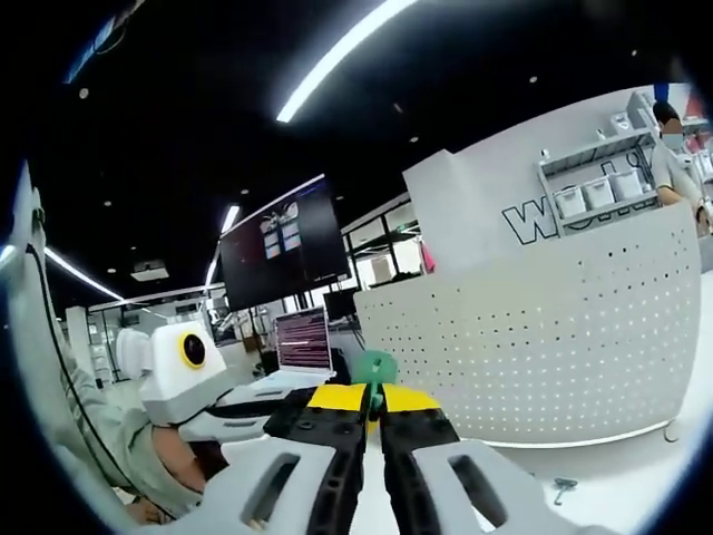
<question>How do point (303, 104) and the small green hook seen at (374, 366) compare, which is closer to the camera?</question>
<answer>The small green hook seen at (374, 366).</answer>
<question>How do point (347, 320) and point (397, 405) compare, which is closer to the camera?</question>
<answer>Point (397, 405).</answer>
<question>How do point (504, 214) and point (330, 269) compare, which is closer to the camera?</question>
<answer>Point (330, 269).</answer>
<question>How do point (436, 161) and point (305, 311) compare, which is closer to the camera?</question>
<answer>Point (305, 311).</answer>
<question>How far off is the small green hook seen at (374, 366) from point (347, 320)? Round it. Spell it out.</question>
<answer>One hundred nineteen inches.</answer>
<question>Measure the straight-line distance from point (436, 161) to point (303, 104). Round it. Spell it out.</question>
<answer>Seventy-five inches.</answer>
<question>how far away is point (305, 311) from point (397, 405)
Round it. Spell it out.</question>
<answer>Thirty-two inches.</answer>
